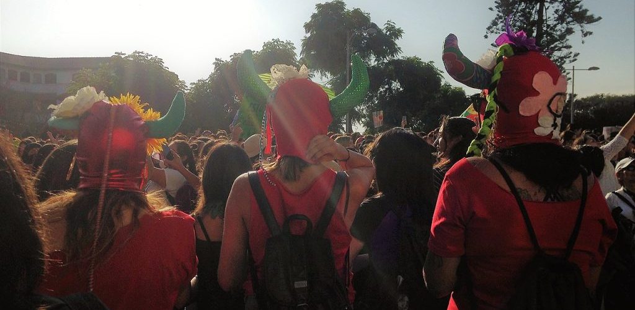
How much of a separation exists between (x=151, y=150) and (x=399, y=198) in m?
1.49

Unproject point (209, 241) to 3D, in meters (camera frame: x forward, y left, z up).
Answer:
(2.72, 0.68, -0.54)

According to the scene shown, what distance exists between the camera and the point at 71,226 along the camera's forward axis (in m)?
1.71

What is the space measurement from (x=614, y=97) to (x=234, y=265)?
6.66ft

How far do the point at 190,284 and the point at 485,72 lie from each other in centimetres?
172

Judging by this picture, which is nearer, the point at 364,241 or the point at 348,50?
the point at 364,241

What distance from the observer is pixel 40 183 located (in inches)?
110

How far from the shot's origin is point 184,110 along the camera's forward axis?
2256 mm

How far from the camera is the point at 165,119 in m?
2.13

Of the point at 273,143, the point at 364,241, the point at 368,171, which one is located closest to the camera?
the point at 368,171

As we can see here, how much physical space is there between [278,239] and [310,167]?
1.23 ft

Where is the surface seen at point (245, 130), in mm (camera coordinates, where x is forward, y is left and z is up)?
(2385, 398, 137)

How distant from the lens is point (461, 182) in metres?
1.78

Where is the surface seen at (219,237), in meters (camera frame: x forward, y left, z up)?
(2.73, 0.62, -0.52)

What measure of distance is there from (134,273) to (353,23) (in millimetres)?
33582

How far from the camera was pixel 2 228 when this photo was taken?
39.4 inches

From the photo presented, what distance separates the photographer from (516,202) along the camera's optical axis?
67.2 inches

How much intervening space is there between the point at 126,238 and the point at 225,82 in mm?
31487

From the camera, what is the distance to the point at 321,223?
6.10 ft

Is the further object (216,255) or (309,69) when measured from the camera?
(216,255)

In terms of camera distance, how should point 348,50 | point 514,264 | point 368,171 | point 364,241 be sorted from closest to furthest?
1. point 514,264
2. point 368,171
3. point 364,241
4. point 348,50

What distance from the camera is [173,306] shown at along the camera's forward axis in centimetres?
188

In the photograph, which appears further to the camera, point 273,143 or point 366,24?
point 366,24
